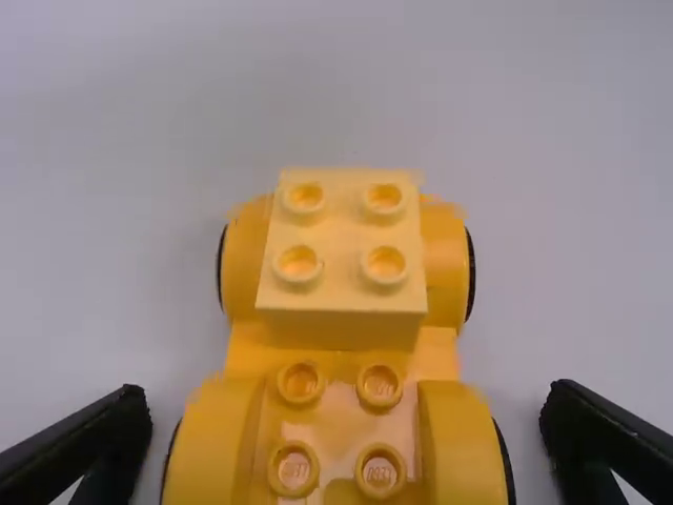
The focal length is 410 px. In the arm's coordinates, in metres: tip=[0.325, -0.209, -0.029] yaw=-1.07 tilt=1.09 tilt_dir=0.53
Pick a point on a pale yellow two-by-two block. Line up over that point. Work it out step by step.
Pale yellow two-by-two block: pixel (343, 254)
Going straight down, the gripper lands at: (347, 405)
Offset right in the picture ≈ 0.001 m
Offset up in the picture ≈ 0.021 m
Picture right, in the arm's axes = (cos(yaw), sin(yaw)) = (cos(-1.07), sin(-1.07)) = (0.480, -0.877)
Picture up, in the arm's axes = (-sin(yaw), cos(yaw)) = (0.877, 0.480)
Move = offset right * picture right + offset up * picture up = 0.001 * (0.480, -0.877) + 0.021 * (0.877, 0.480) = (0.019, 0.009) m
Goal = tip + move = (0.325, -0.209) + (0.019, 0.009) = (0.344, -0.200) m
Length of the move = sqrt(0.019^2 + 0.009^2) = 0.021 m
Lined up to begin with (within 0.02 m)? 0.021 >= 0.02, so no
